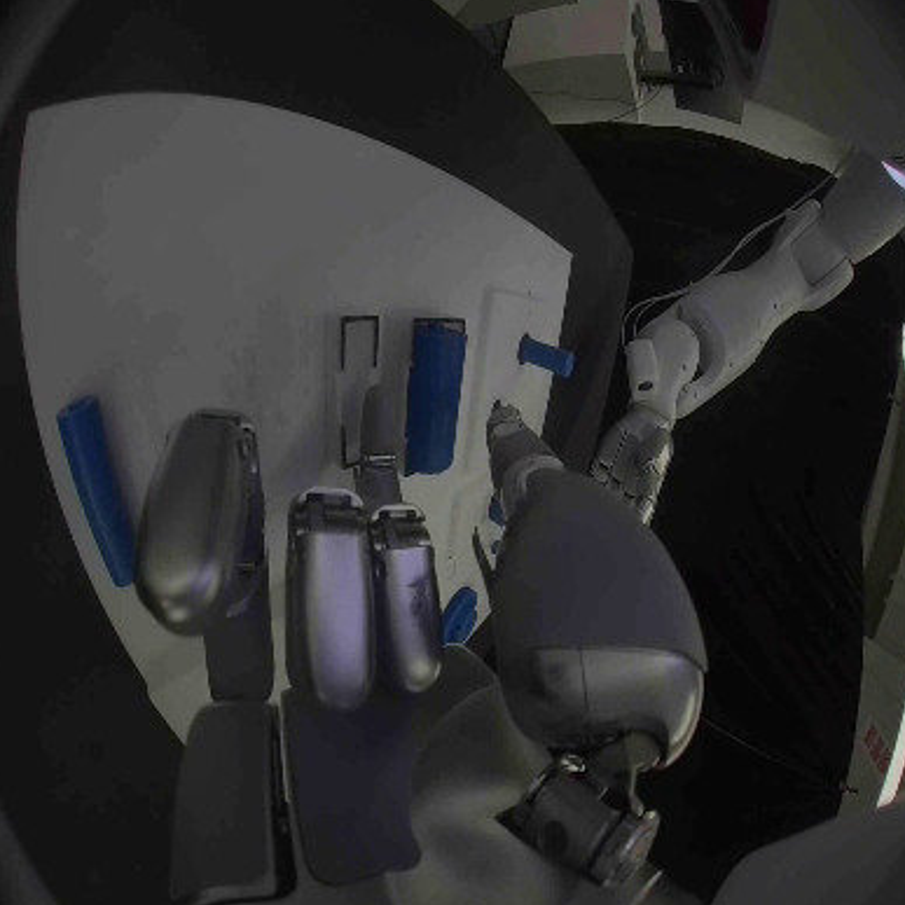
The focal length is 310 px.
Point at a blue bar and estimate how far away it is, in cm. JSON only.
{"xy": [433, 391], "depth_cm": 14.8}
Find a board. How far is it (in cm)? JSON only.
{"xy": [239, 235], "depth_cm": 8.5}
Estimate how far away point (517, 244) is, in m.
0.212
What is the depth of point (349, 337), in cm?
12.4
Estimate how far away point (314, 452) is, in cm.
13.8
